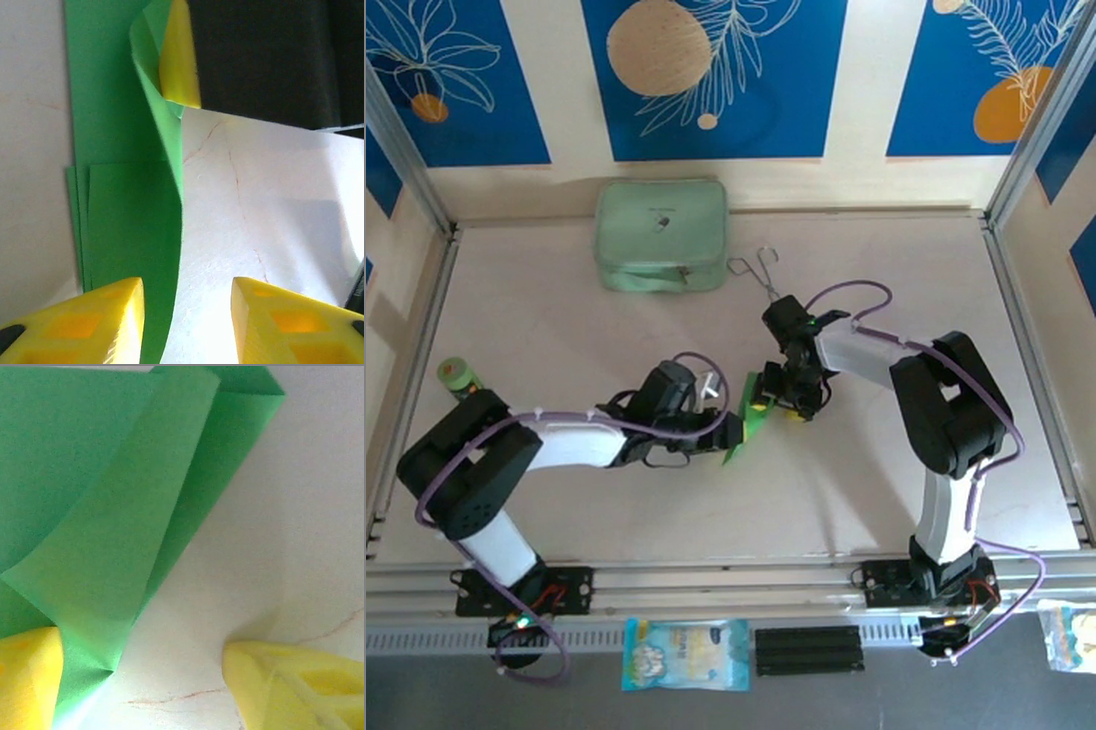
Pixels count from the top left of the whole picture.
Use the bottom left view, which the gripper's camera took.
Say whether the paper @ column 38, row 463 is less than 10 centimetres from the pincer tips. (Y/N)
Y.

